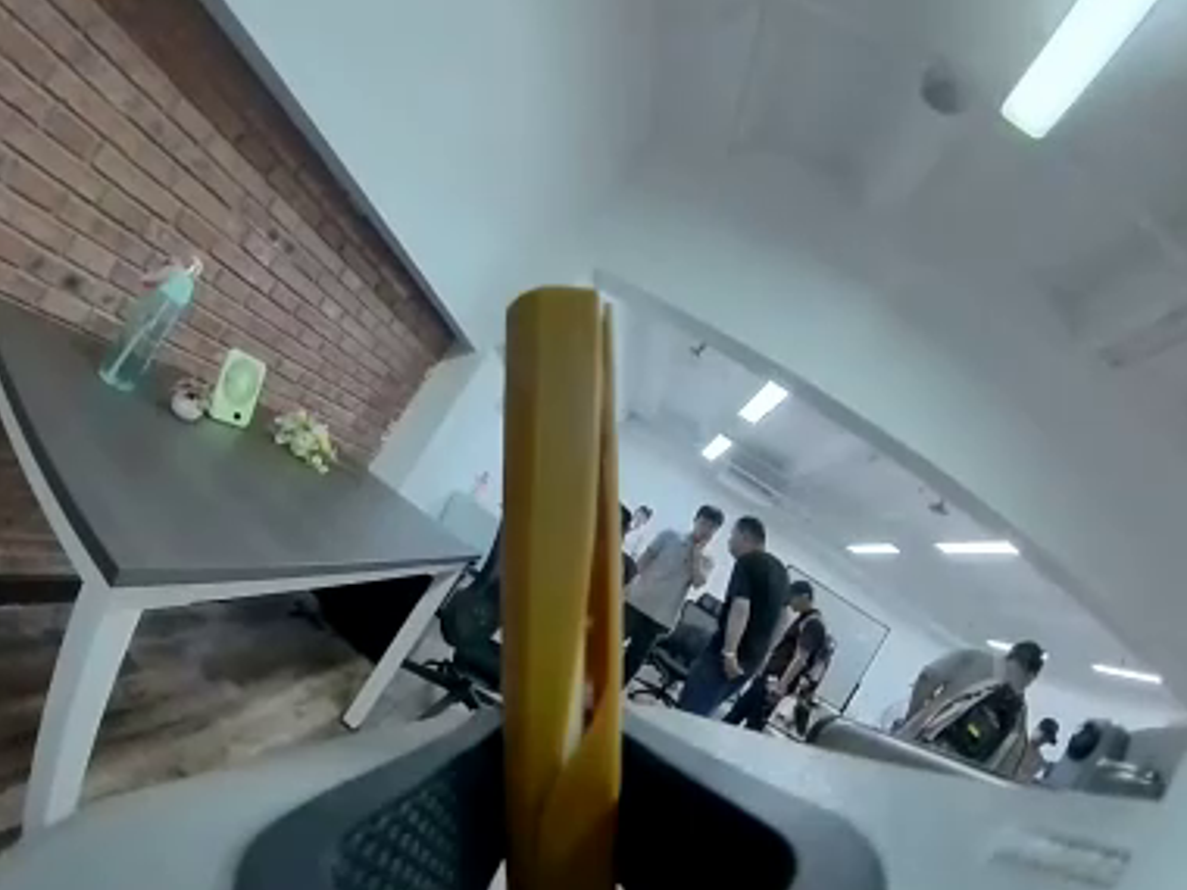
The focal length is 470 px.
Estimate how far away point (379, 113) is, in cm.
96.8
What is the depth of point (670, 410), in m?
5.386
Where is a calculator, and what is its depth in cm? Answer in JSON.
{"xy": [563, 713], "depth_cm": 8.4}
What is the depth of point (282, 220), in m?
1.061
